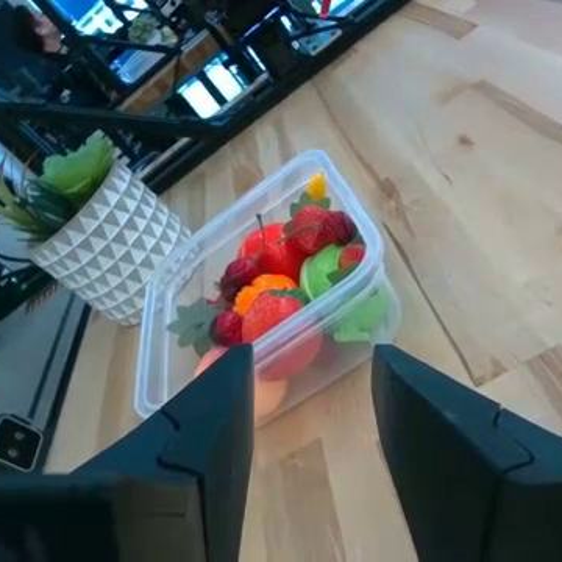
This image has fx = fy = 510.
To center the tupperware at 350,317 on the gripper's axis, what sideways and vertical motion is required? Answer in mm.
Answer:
right by 27 mm and down by 57 mm
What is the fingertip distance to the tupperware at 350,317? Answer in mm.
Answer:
158 mm
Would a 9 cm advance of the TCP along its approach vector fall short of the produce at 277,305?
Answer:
yes
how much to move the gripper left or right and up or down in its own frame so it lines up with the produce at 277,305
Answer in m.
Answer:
left by 0.011 m and down by 0.055 m
